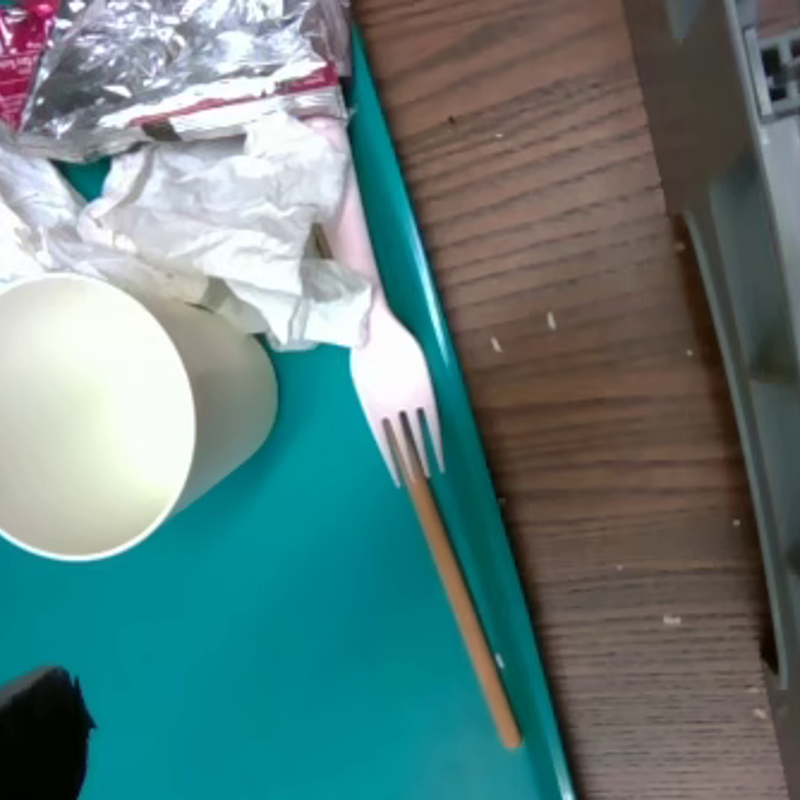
For the foil wrapper at [166, 58] to have a smaller x coordinate than the yellow-handled fork at [434, 518], which way must the x-axis increase across the image: right or left?
(a) right
(b) left
Answer:
(a) right
Seen from the camera, in which direction would pushing the yellow-handled fork at [434, 518] sideways first bring it nearer to the white cup at [80, 420]: right or left?
(a) left
(b) right
Answer:
(a) left
